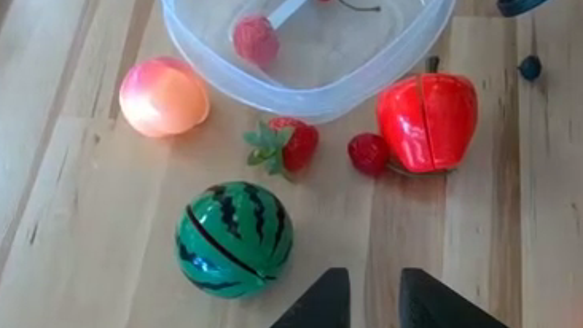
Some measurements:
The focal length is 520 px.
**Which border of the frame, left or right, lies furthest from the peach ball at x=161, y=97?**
Right.

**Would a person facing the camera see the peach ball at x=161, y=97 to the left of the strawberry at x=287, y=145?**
No.

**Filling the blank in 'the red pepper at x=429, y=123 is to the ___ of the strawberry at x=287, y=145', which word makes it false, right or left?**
Left.

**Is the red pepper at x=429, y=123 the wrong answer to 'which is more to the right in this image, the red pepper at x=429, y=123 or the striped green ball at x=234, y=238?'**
No.

